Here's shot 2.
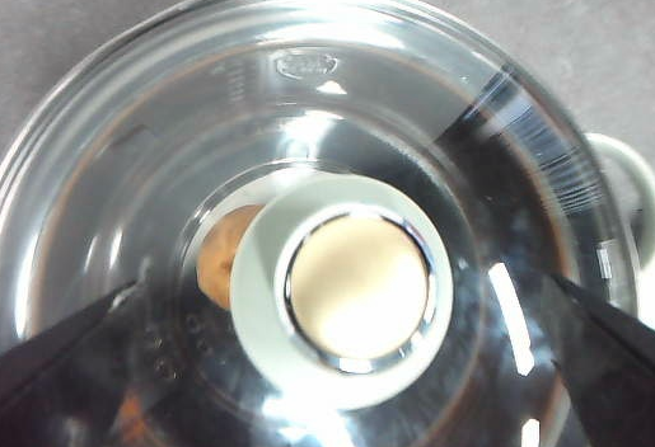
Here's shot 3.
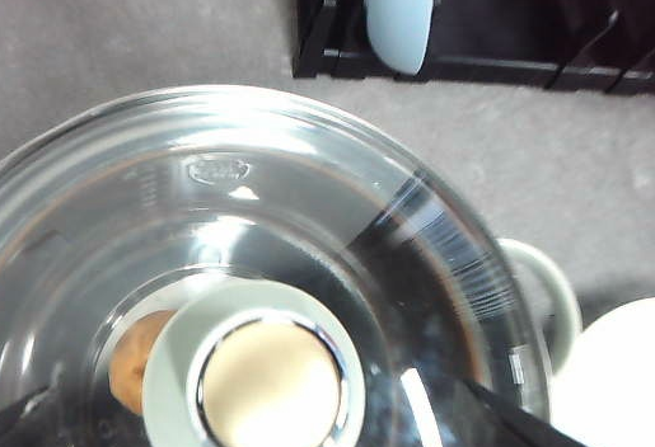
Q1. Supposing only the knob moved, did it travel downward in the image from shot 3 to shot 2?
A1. no

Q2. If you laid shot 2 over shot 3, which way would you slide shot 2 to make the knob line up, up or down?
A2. down

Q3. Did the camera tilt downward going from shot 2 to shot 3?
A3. no

